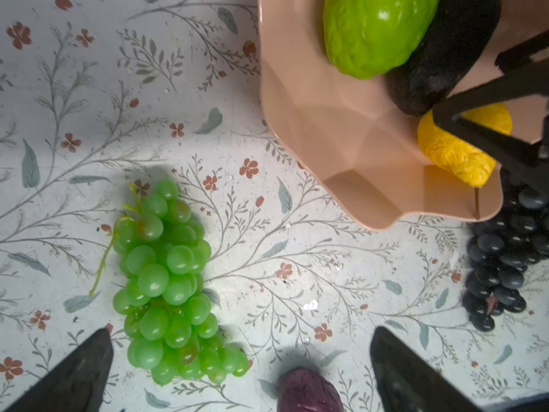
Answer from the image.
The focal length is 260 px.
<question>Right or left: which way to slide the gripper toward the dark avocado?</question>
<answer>Easy: right.</answer>
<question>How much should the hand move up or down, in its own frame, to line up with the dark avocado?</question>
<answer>Approximately 9.0 cm up.</answer>
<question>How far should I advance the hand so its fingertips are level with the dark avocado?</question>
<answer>Looks like 14.5 cm.</answer>
